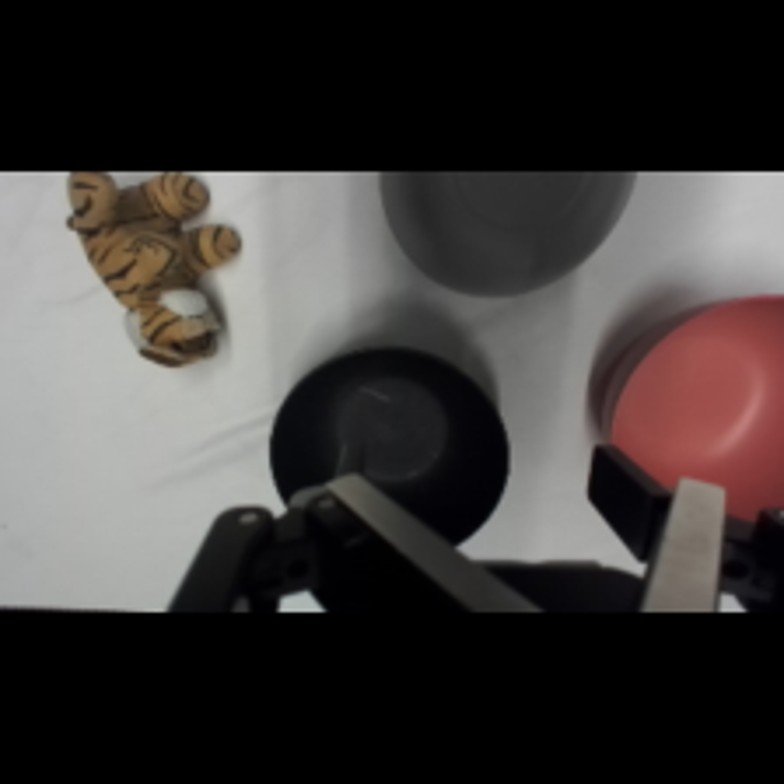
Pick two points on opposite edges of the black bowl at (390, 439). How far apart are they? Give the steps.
Actual size: about 17.2 cm
Edge pixels: (281, 409), (505, 465)
Size in pixels = sqrt((505 - 281)^2 + (465 - 409)^2) = 231 px
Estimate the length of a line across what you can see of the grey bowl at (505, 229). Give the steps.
Actual size: about 14.0 cm
Edge pixels: (393, 234), (607, 234)
Size in pixels = 607 - 393 = 214 px
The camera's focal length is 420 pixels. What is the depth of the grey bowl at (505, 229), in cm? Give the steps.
Distance from the camera = focal length * actual size / size in pixels = 420 * 14.0 / 214 = 27.5 cm
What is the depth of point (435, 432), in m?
0.364
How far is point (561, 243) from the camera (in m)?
0.269
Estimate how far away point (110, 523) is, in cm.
41.3
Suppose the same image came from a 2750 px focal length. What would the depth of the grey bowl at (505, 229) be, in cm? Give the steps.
Distance from the camera = focal length * actual size / size in pixels = 2750 * 14.0 / 214 = 179.9 cm
